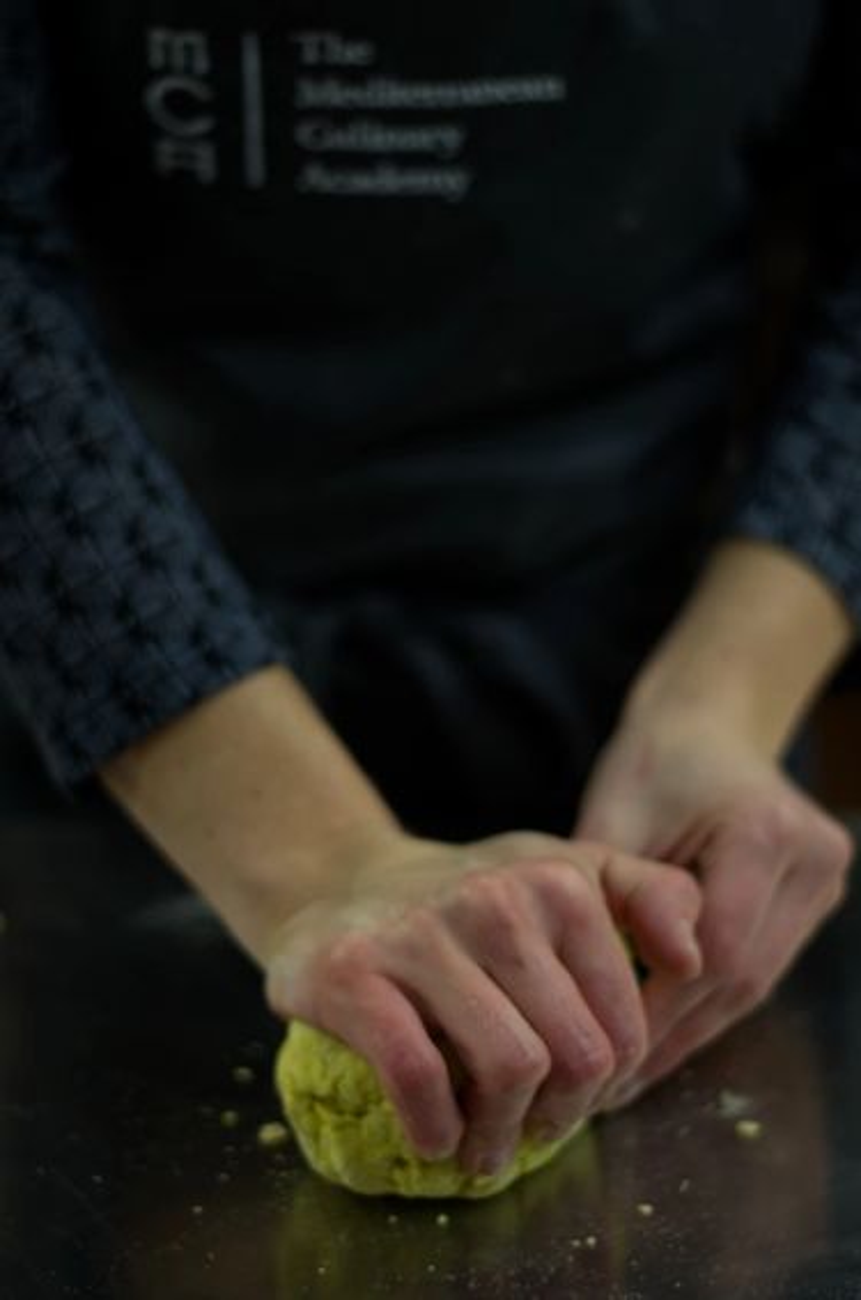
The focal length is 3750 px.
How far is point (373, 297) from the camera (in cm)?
110.8
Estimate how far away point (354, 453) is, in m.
1.132
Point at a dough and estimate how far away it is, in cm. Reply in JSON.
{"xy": [373, 1126], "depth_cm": 93.2}
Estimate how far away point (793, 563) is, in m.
1.103
